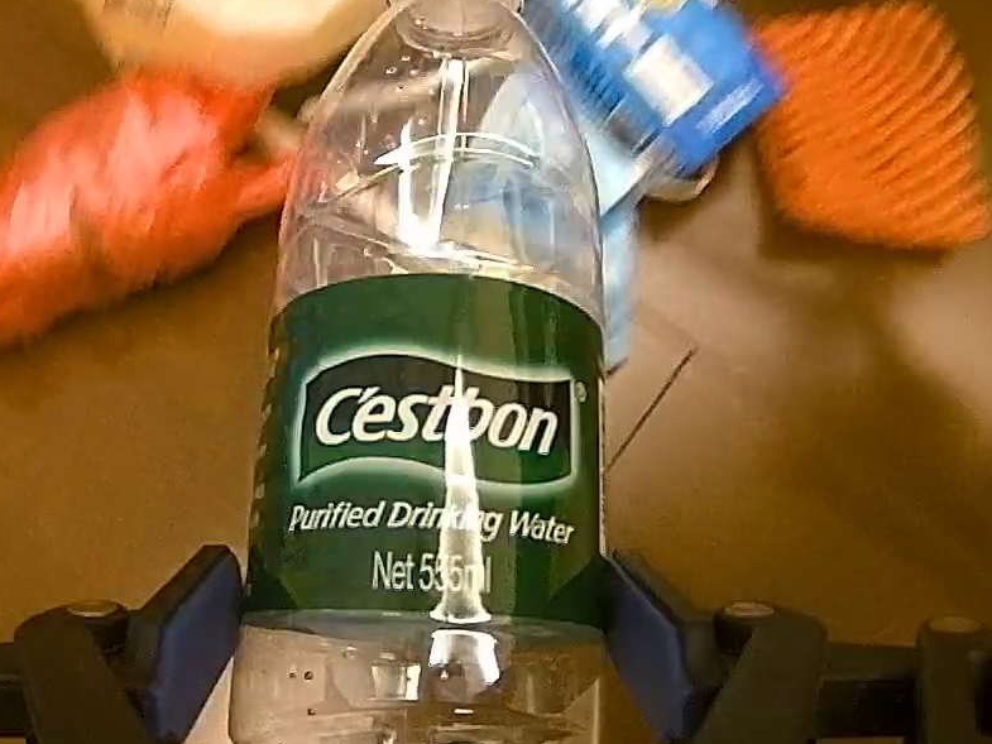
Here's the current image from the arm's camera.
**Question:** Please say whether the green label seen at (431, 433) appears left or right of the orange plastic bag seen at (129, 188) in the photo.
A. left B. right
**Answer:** B.

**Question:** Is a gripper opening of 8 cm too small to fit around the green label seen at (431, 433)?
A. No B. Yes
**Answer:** A.

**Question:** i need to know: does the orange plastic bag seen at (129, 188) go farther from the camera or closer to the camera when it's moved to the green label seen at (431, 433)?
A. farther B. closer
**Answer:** B.

